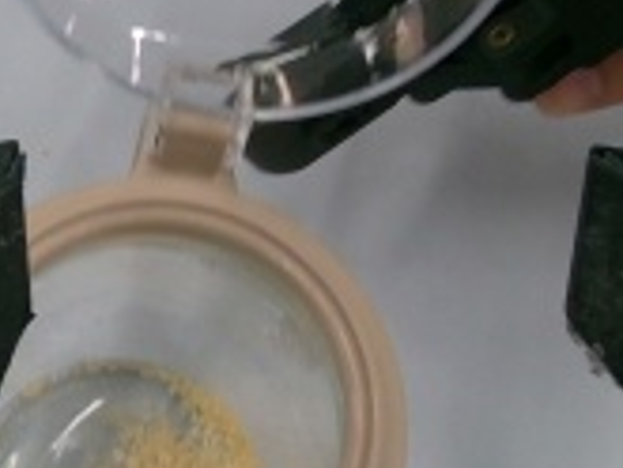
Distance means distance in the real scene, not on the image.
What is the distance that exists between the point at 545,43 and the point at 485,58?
0.013 meters

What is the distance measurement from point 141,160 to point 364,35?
0.048 m

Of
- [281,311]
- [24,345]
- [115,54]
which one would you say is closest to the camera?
[115,54]

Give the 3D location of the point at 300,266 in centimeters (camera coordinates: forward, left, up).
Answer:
(15.0, 0.3, -0.6)

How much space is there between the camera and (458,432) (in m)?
0.246

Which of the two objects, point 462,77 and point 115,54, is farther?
point 462,77

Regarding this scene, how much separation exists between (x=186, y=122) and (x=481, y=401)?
0.475 ft

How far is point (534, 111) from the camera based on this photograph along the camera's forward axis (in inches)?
12.53

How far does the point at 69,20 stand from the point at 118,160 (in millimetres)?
133

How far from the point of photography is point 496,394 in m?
0.256

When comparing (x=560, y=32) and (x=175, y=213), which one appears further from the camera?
(x=560, y=32)

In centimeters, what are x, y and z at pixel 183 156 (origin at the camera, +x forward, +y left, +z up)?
(15.2, 2.4, 1.5)

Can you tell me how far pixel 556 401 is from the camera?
0.261m

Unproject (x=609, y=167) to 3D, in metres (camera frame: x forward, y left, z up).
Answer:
(0.099, -0.034, 0.008)

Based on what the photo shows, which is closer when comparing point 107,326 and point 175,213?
point 175,213

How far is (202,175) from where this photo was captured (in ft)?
0.504

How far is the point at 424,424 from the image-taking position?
0.244 metres

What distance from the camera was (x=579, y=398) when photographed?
0.866 ft

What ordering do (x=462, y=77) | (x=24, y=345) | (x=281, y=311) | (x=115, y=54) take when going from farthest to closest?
(x=24, y=345) > (x=462, y=77) > (x=281, y=311) > (x=115, y=54)

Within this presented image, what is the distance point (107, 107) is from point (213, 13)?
13.7cm

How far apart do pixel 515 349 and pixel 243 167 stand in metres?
0.103

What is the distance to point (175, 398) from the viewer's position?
0.224m

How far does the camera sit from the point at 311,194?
0.271 meters
